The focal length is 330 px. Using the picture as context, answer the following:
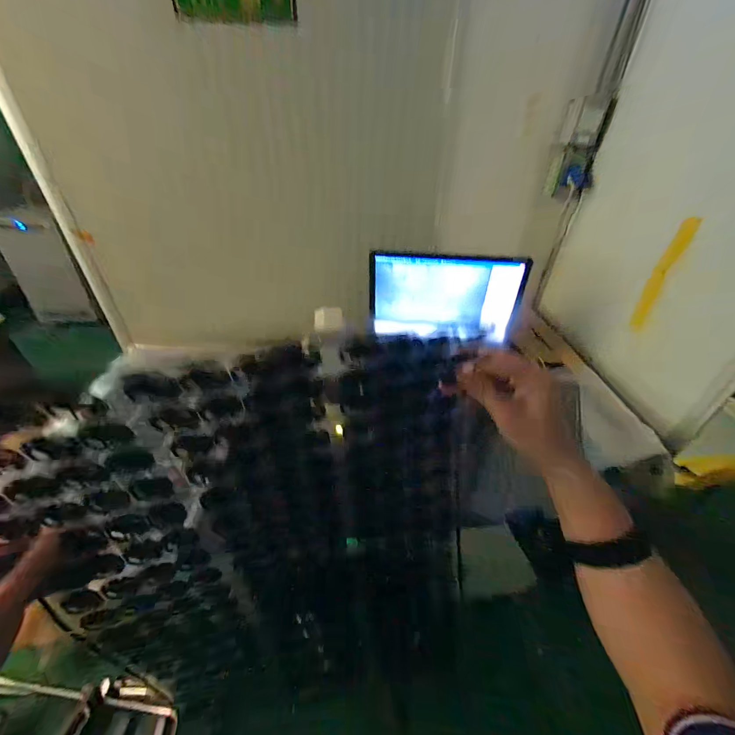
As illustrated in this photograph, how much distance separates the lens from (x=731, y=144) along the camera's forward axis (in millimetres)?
833

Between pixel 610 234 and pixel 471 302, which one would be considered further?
pixel 610 234

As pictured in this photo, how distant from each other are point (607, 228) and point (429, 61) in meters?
0.787

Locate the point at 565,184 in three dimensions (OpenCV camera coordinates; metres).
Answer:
(0.688, -0.636, 1.151)

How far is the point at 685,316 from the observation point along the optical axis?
36.05 inches

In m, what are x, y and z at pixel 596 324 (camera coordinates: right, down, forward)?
(0.851, -0.161, 1.230)

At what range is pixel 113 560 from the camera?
0.296 metres

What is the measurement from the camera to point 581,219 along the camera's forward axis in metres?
1.228

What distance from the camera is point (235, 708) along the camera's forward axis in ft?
1.151

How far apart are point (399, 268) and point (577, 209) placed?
0.790 metres

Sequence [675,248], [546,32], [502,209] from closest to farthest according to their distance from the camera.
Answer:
[675,248], [546,32], [502,209]

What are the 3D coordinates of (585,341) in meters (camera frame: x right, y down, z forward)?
(0.844, -0.101, 1.277)

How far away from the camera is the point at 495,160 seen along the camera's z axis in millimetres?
1264

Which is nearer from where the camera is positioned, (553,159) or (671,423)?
(671,423)

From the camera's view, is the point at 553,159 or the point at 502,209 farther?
the point at 502,209

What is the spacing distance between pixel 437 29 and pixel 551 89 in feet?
1.429

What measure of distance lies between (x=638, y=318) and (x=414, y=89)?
998 millimetres

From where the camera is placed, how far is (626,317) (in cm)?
109.6

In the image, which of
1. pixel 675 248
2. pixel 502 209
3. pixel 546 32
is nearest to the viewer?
pixel 675 248

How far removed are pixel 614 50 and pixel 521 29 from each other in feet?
0.938

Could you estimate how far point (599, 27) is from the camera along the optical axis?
947 millimetres

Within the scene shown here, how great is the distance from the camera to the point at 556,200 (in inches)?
47.30

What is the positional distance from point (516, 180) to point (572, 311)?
1.835 ft
